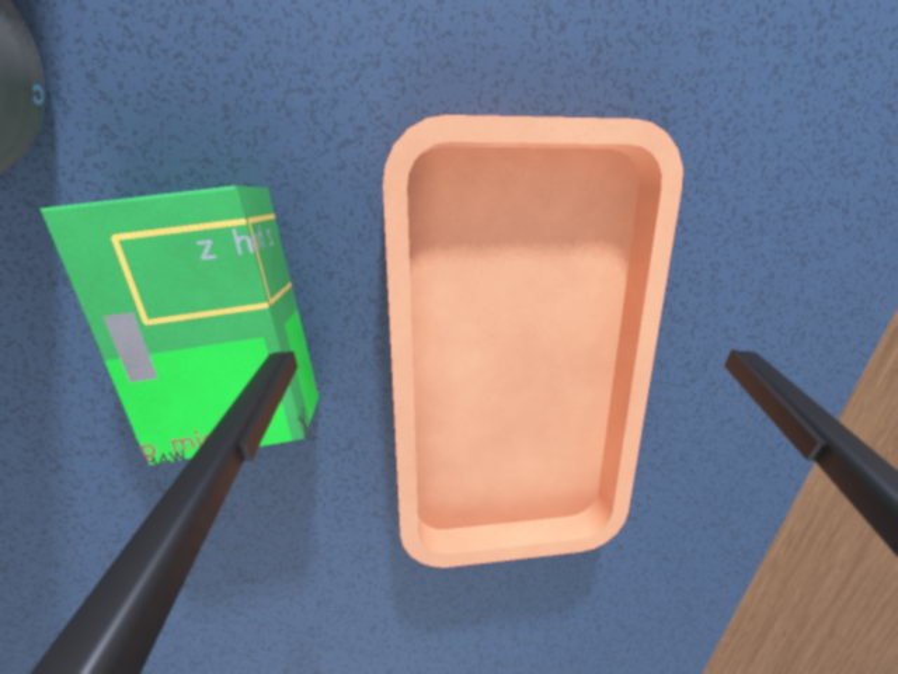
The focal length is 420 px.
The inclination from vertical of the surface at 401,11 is 90°.
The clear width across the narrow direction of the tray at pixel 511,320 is 83 mm.
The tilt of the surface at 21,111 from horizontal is 90°.
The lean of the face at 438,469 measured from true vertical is 90°.
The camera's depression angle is 70°.
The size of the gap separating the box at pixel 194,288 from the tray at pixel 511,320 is 30 mm.
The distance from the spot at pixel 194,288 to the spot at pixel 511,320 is 104 mm.
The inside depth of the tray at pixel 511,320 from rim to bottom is 13 mm.
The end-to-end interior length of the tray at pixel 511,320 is 157 mm.
